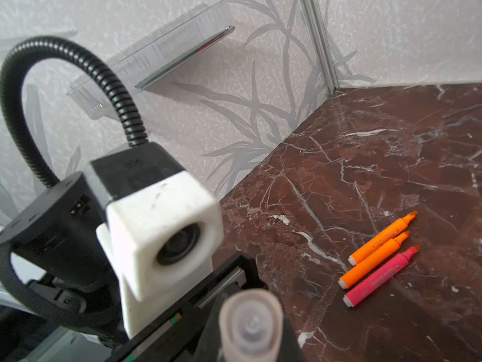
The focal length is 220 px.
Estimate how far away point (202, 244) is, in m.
0.080
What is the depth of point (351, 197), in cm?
41.5
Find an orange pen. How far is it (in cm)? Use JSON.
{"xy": [397, 227], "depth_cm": 32.2}
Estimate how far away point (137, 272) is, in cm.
6.4
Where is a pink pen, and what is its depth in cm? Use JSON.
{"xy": [354, 297], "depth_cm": 28.8}
